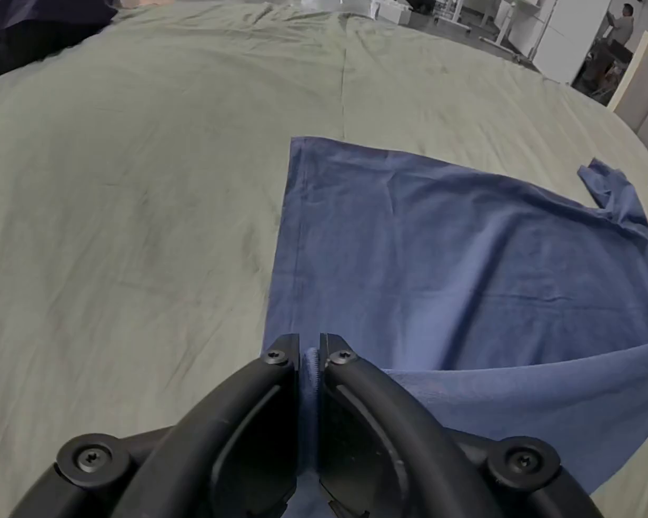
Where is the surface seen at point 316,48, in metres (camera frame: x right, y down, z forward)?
(-0.010, -0.368, 0.438)

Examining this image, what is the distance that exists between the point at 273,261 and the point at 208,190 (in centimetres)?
8.9

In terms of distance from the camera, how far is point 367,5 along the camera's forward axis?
102.08 inches

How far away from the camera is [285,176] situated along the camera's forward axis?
10.14 inches

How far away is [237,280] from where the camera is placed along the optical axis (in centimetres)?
20.1

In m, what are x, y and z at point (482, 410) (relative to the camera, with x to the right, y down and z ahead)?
(0.080, 0.081, 0.130)

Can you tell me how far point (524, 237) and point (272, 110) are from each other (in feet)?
1.02

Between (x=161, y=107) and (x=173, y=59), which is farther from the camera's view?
(x=173, y=59)

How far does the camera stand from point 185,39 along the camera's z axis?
16.29 inches

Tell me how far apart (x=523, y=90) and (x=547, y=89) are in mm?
188

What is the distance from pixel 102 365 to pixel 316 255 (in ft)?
0.55

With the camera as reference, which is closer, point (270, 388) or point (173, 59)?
point (270, 388)

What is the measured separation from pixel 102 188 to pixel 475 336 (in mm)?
337

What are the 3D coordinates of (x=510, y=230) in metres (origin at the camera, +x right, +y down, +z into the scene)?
(0.190, -0.022, 0.269)

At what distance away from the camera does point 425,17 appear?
2666mm

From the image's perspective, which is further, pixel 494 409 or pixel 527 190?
pixel 527 190

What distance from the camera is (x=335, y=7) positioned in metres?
2.38

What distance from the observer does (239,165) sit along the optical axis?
0.843 ft

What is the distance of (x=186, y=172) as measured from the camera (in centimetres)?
24.3

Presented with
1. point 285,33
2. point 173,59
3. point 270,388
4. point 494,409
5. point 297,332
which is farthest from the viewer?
point 285,33

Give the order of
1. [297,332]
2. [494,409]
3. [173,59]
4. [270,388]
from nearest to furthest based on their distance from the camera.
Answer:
1. [270,388]
2. [494,409]
3. [297,332]
4. [173,59]

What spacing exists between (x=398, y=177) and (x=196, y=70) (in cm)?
32.8

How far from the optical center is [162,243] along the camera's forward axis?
205mm
